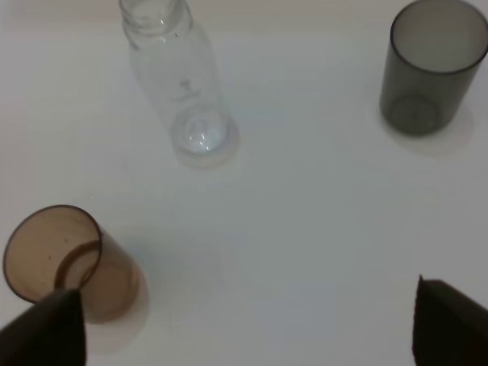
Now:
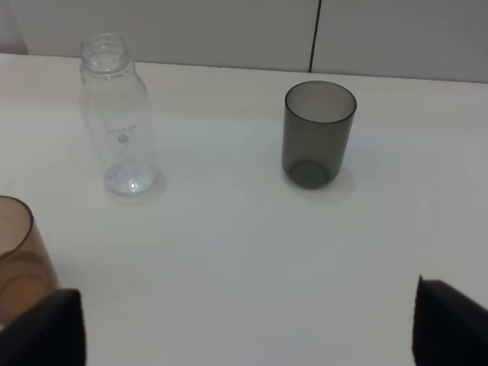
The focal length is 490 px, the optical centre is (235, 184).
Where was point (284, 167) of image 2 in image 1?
[382, 110]
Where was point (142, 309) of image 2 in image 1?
[225, 299]
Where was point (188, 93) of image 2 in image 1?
[259, 2]
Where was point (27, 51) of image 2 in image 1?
out of view
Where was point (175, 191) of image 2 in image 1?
[251, 146]
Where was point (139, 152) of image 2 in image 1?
[209, 113]
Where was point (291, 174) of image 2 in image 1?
[391, 118]
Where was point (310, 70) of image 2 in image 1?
out of view
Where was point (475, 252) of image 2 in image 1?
out of view
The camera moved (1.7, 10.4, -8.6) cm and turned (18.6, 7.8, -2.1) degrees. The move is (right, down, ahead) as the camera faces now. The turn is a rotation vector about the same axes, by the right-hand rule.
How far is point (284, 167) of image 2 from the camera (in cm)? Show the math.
Match in image 1: (382, 110)
Lens distortion: small
With the camera's turn undone = (382, 110) rotated by (-18.6, -7.8, 2.1) degrees = (311, 275)
Shift in y = 275 - 167 = 108 px
Pixels from centre = 275 - 184 = 91 px
Depth = (focal length * move down - pixels from centre * move ahead) / shift = (490 * 10.4 - 91 * (-8.6)) / 108 = (5096 - (-782.6)) / 108 = 5878.6 / 108 = 54.4 cm
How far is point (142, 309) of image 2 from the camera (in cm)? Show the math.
Match in image 1: (225, 299)
Lens distortion: small
With the camera's turn undone = (225, 299) rotated by (-18.6, -7.8, 2.1) degrees = (142, 489)
Shift in y = 489 - 309 = 180 px
Pixels from centre = 489 - 184 = 305 px
Depth = (focal length * move down - pixels from centre * move ahead) / shift = (490 * 10.4 - 305 * (-8.6)) / 180 = (5096 - (-2623)) / 180 = 7719 / 180 = 42.9 cm
